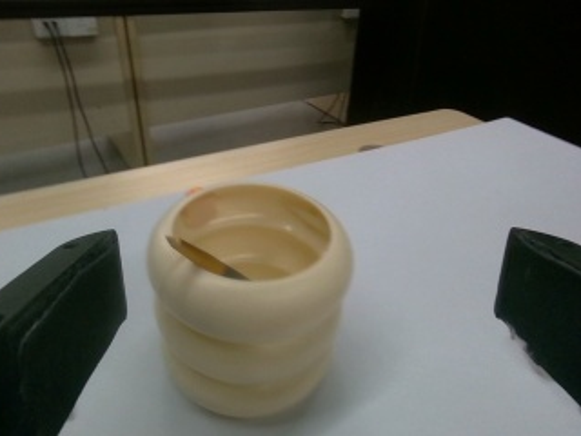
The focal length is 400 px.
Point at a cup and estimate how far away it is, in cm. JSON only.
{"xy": [247, 329], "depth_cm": 16.5}
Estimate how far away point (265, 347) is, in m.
0.176
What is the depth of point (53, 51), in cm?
115.4
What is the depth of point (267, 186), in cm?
22.5
